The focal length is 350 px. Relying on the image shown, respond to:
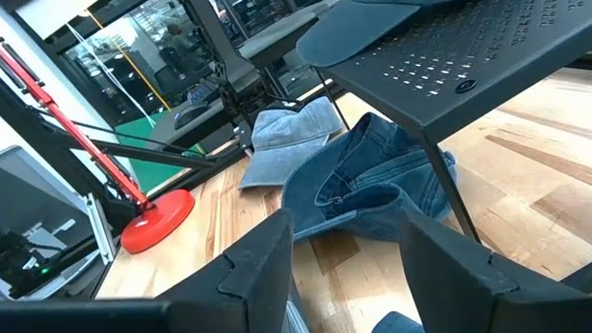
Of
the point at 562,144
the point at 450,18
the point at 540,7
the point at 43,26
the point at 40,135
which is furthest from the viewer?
the point at 43,26

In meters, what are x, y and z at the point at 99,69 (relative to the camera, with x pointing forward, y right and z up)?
(3.622, -1.992, 0.983)

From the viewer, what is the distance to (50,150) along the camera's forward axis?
702 mm

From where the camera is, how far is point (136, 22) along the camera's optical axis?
370.9cm

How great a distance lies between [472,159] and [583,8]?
226 millimetres

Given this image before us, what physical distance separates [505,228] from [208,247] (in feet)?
1.295

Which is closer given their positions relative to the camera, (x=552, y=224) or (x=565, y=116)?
(x=552, y=224)

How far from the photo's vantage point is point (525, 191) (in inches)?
11.35

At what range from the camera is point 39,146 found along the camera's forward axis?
699 millimetres

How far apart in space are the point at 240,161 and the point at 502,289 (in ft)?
2.353

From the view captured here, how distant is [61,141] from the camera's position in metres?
0.694

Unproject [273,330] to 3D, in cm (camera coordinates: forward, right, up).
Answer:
(8.0, -0.5, -3.7)

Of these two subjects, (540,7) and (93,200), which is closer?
(540,7)

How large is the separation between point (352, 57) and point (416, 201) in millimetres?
144

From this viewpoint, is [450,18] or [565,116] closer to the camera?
[450,18]

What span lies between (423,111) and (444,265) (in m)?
0.100

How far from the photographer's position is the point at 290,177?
1.524 ft

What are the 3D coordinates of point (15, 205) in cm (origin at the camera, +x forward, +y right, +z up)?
(183.0, -140.8, -19.8)

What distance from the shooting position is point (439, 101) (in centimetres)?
15.6

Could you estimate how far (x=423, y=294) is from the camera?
0.085 meters

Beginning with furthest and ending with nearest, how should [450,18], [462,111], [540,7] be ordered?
[450,18] → [540,7] → [462,111]

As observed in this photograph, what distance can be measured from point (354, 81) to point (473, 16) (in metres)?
0.091

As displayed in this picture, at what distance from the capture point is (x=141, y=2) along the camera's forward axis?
12.401ft
